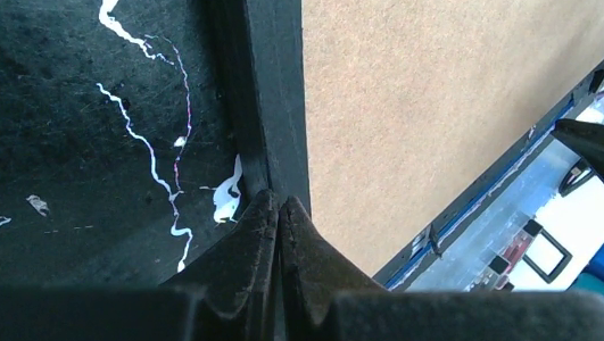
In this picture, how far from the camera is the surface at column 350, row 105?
16.1 cm

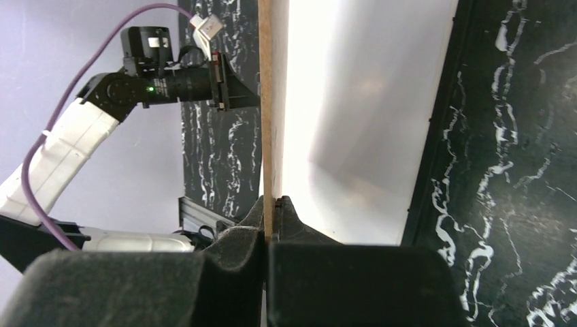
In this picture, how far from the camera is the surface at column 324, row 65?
47.7 cm

